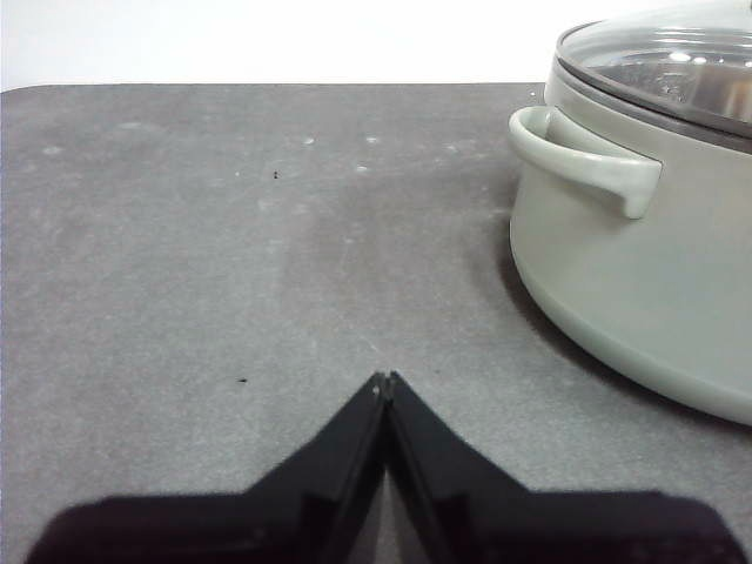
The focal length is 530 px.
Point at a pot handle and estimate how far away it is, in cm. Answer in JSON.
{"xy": [559, 134], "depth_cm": 24.4}
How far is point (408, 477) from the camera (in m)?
0.091
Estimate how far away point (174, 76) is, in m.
0.688
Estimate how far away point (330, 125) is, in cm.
57.4
